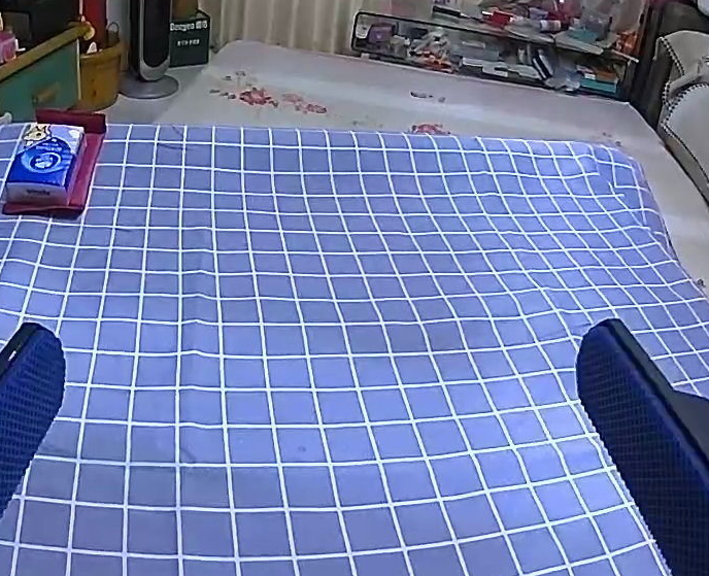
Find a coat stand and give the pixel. Not in frame.
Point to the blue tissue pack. 46,162
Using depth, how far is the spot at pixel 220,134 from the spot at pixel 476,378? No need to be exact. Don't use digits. Three hundred thirty-one millimetres.
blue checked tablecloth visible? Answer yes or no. Yes.
